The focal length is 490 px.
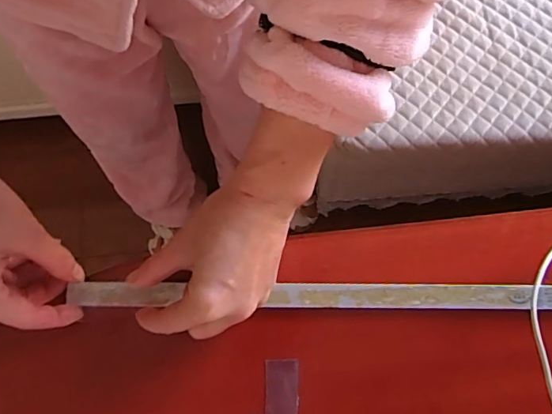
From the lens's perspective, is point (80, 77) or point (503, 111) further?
point (503, 111)

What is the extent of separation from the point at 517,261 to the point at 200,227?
0.790ft

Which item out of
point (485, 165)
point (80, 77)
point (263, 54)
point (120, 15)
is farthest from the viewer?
point (485, 165)

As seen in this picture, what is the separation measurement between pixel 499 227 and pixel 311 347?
6.94 inches

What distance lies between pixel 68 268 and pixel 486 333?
0.986 ft

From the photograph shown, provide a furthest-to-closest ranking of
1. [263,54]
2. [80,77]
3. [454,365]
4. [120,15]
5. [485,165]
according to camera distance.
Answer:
1. [485,165]
2. [80,77]
3. [120,15]
4. [454,365]
5. [263,54]

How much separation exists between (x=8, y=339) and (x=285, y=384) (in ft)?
0.674

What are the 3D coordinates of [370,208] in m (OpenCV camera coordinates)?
(0.205, 0.003, 1.052)

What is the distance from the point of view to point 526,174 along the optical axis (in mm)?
860

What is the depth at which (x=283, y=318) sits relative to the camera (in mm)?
359

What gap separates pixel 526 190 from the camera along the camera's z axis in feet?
3.300

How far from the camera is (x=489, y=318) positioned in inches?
13.29

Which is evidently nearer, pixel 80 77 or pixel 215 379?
pixel 215 379

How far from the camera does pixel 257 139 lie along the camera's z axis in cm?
28.9

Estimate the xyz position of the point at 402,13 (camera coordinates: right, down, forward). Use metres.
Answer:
(0.062, -0.095, 0.239)

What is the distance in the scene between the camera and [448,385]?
350 millimetres

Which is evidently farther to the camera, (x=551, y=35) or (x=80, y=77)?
(x=551, y=35)

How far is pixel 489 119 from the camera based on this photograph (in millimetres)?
687

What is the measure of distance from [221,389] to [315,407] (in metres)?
0.069

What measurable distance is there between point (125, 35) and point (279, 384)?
13.96 inches

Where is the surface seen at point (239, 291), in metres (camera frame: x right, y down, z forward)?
(-0.023, 0.053, 0.305)

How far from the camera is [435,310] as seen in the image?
0.351 meters

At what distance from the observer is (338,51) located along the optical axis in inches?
10.03
